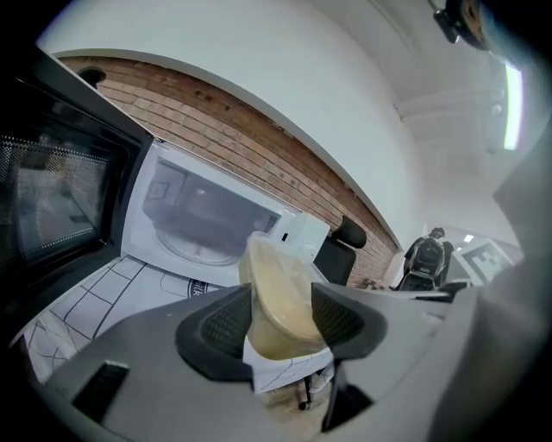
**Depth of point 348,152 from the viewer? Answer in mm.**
733

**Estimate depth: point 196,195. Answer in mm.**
439

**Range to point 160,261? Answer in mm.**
206

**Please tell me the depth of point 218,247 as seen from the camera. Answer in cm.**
36.6

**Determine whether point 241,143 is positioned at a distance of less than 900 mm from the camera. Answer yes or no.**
Yes

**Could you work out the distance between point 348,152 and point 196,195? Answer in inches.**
35.4

